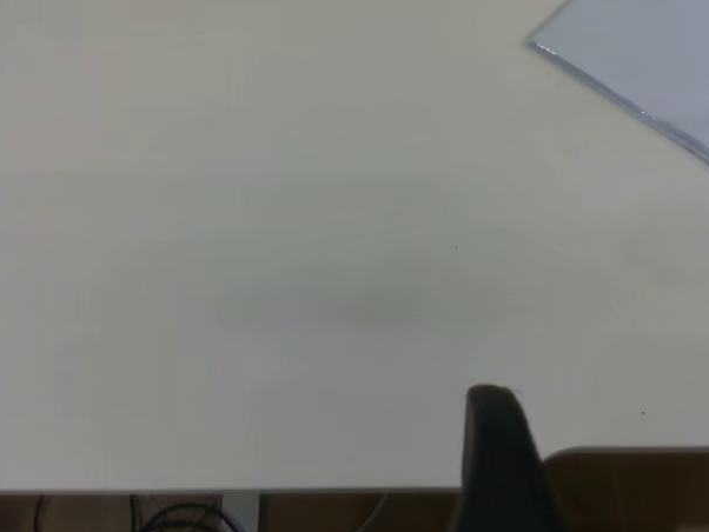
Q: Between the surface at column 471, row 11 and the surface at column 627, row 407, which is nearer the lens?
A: the surface at column 627, row 407
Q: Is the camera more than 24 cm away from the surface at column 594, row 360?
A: yes
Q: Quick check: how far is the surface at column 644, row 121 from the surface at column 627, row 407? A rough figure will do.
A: 23 cm
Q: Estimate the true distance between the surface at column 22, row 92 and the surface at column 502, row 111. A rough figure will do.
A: 38 cm
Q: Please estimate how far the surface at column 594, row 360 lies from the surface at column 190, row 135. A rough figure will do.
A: 34 cm
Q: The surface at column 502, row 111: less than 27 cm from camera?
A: no
